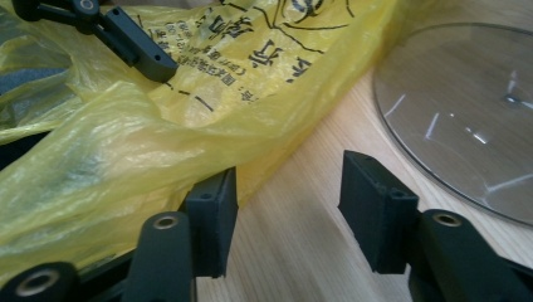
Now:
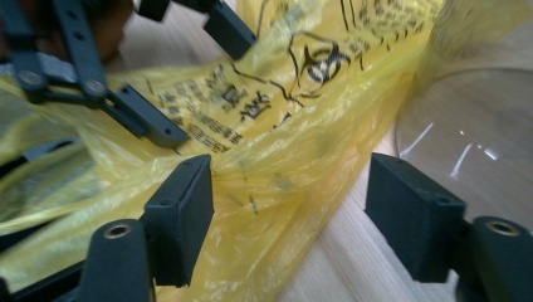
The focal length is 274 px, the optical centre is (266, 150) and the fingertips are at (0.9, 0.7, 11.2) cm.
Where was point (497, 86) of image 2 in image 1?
[476, 41]
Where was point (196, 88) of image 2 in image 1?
[186, 28]
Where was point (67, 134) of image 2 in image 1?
[56, 63]
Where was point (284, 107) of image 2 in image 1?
[267, 34]
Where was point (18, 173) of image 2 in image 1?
[7, 95]
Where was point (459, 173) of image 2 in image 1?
[432, 134]
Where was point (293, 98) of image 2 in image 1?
[277, 26]
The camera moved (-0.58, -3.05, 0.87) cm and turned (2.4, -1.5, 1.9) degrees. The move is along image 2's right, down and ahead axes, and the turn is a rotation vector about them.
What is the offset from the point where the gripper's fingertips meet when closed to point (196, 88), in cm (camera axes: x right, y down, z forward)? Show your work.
Match in image 1: (186, 28)
Lens distortion: small
Without the rotation = (186, 28) rotated by (-2.4, 1.5, -1.9) degrees = (191, 45)
Disparity in y = 45 - 88 = -43 px
Pixels from centre = 45 - 150 = -105 px
Depth = (focal length * move down - pixels from centre * move ahead) / disparity = (274 * (-3.05) - (-105) * 0.87) / (-43) = (-835.7 - (-91.35)) / (-43) = -744.35 / (-43) = 17.3 cm
Right of the camera = (x - centre x) * depth / focal length = (196 - 266) * 17.3 / 274 = -4.4 cm
Down from the camera = (y - centre y) * depth / focal length = (88 - 150) * 17.3 / 274 = -3.9 cm
From the fingertips = (right, down, depth) - fingertips = (-4.4, -3.9, 17.3) - (0.9, 0.7, 11.2) = (-5.3, -4.6, 6.1) cm
Between the fingers? no
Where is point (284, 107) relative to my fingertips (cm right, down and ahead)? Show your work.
Match in image 1: (267, 34)
Lens distortion: small
Without the rotation = (267, 34) rotated by (-2.4, 1.5, -1.9) degrees = (271, 47)
Disparity in y = 47 - 107 = -60 px
Pixels from centre = 47 - 150 = -103 px
Depth = (focal length * move down - pixels from centre * move ahead) / disparity = (274 * (-3.05) - (-103) * 0.87) / (-60) = (-835.7 - (-89.61)) / (-60) = -746.09 / (-60) = 12.4 cm
Right of the camera = (x - centre x) * depth / focal length = (284 - 266) * 12.4 / 274 = 0.8 cm
Down from the camera = (y - centre y) * depth / focal length = (107 - 150) * 12.4 / 274 = -1.9 cm
From the fingertips = (right, down, depth) - fingertips = (0.8, -1.9, 12.4) - (0.9, 0.7, 11.2) = (-0.1, -2.6, 1.2) cm
Between the fingers? no
